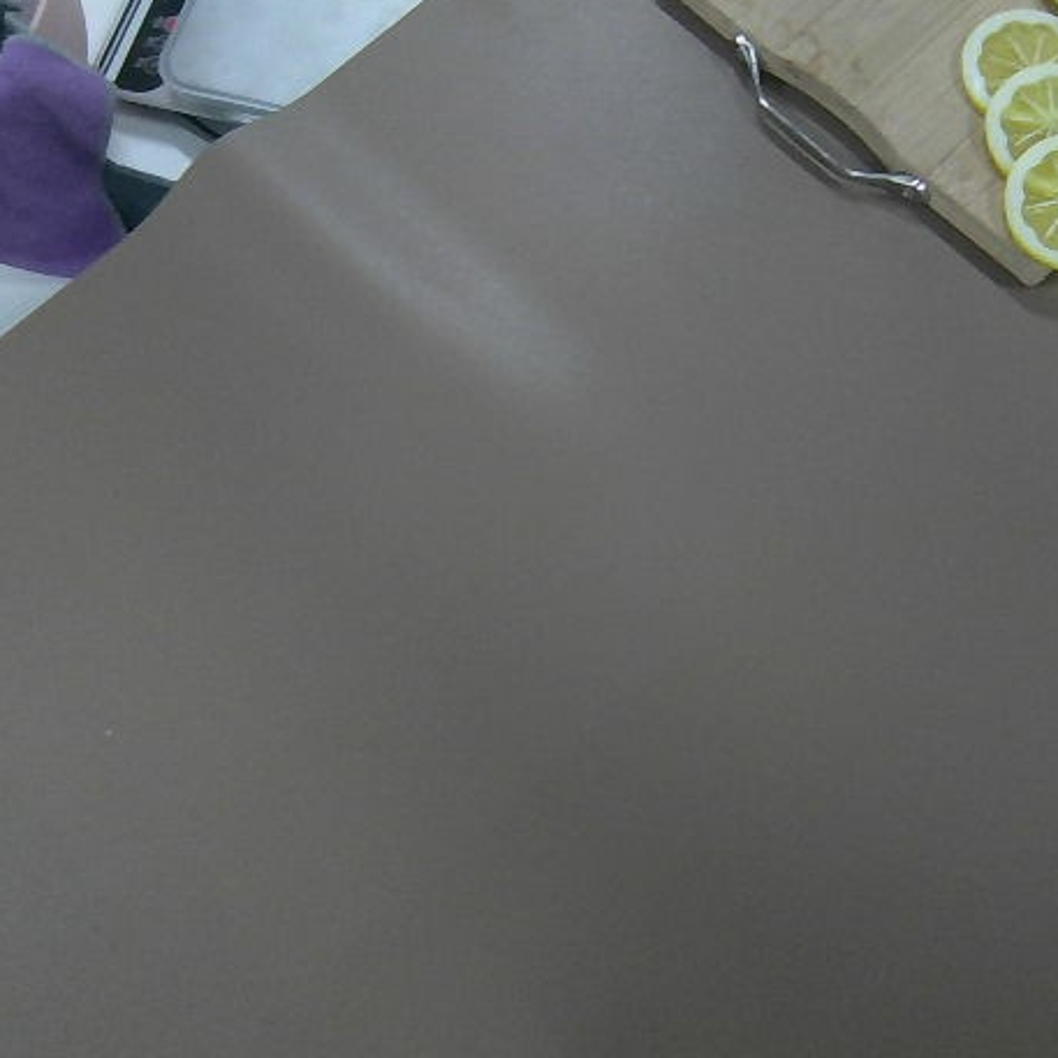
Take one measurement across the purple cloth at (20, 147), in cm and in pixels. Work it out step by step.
Real span ~ 12.1 cm
Edges: (20, 38), (20, 267)
Span in the image = 267 - 38 = 229 px
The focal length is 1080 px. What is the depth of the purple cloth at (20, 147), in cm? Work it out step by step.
Depth = focal length * real span / span in the image = 1080 * 12.1 / 229 = 57.1 cm
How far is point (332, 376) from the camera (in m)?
0.477
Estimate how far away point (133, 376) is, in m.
0.484
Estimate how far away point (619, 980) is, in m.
0.404
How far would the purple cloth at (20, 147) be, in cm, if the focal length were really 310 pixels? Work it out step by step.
Depth = focal length * real span / span in the image = 310 * 12.1 / 229 = 16.4 cm
